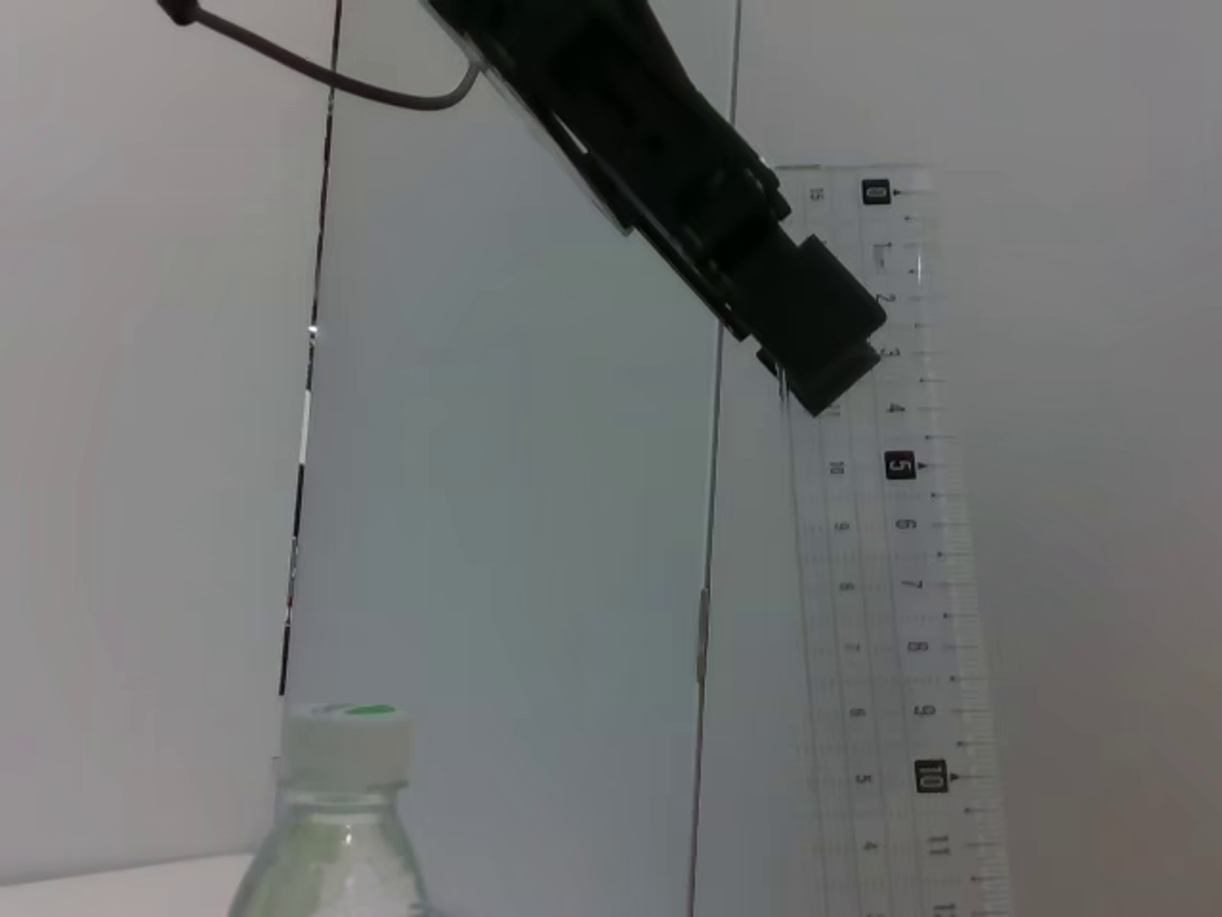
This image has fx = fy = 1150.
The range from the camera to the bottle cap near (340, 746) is 0.294 m.
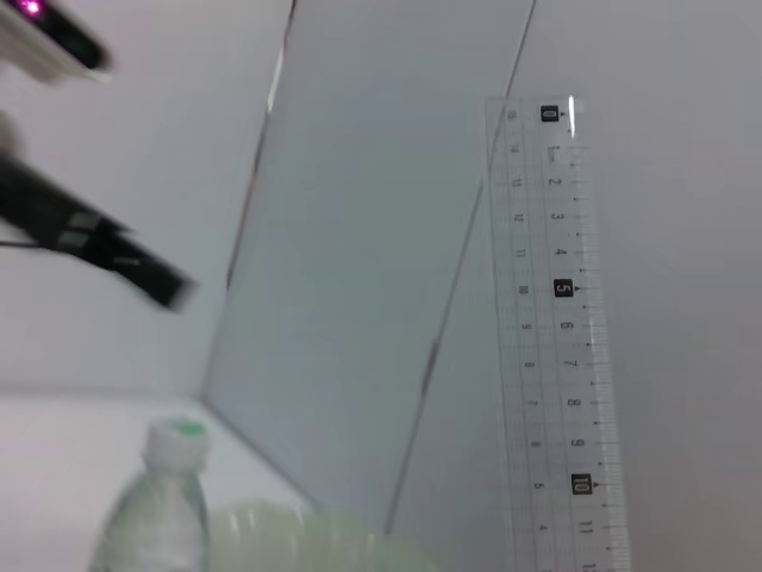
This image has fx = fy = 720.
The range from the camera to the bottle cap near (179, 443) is 0.369 m.
